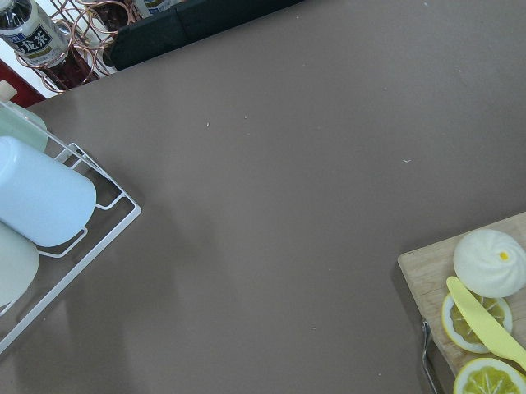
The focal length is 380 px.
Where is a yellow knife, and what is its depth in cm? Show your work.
Pixel: (491, 334)
Opposite edges: (476, 333), (493, 318)
Span in pixels = sqrt((493 - 476)^2 + (333 - 318)^2) = 23 px
Actual span: about 2.0 cm
Distance = focal length * actual span / span in pixels = 380 * 2.0 / 23 = 33.0 cm
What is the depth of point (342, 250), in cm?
38.8
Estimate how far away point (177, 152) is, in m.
0.46
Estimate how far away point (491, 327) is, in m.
0.32
